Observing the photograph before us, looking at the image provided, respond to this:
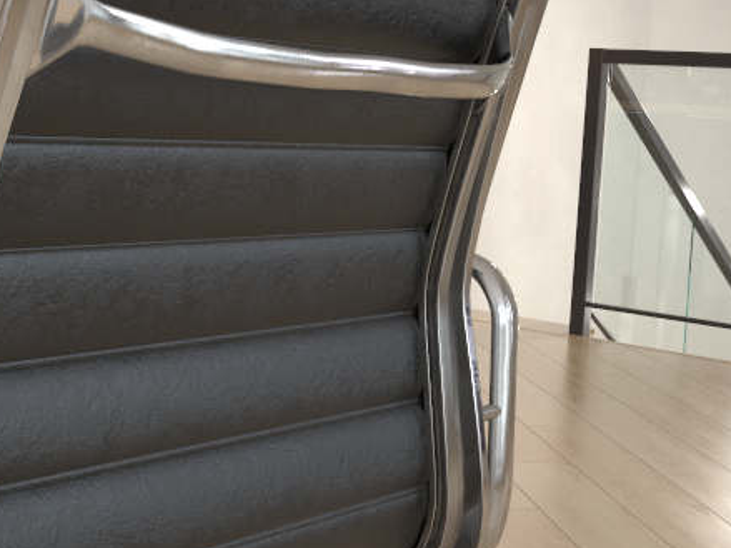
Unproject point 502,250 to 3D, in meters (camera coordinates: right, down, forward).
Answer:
(0.61, -0.11, 6.70)

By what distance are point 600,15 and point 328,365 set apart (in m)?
6.51

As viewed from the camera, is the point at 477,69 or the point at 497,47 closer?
the point at 477,69

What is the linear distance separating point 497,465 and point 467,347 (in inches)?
3.8

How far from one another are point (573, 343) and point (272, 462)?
4.25 meters

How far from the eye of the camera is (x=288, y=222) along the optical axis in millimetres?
874

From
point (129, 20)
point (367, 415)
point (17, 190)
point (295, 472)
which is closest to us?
point (129, 20)

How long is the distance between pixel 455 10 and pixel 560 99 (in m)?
6.15

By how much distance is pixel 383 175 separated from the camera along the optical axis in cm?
94

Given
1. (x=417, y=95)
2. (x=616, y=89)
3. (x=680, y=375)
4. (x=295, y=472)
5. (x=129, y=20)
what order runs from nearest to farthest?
1. (x=129, y=20)
2. (x=417, y=95)
3. (x=295, y=472)
4. (x=680, y=375)
5. (x=616, y=89)

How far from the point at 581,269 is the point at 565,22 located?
6.74ft

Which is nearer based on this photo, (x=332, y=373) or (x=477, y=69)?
(x=477, y=69)

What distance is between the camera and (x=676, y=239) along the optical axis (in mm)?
5057

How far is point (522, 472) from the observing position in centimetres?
324

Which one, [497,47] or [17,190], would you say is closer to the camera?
[17,190]

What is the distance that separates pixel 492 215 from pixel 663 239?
1574mm

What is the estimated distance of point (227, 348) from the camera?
33.8 inches

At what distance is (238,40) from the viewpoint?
0.68 metres

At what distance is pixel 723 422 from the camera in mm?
3951

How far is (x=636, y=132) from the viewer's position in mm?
5114

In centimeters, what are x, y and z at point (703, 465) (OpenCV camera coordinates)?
(75, 42, 344)

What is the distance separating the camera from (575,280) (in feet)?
17.3

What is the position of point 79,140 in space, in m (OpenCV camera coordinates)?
(-0.14, -0.07, 0.71)
